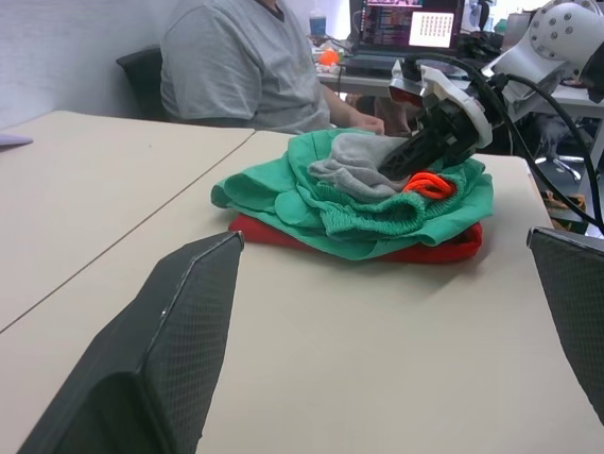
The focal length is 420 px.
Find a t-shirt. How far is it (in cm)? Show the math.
Pixel: (239, 68)
Opposite edges: (163, 42), (311, 58)
Apparent size = sqrt((311 - 163)^2 + (58 - 42)^2) = 149 px
Real size ≈ 29.9 cm
Depth = focal length * real size / apparent size = 420 * 29.9 / 149 = 84.3 cm
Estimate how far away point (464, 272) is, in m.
0.342
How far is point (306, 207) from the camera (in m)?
0.375
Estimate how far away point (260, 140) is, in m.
0.630
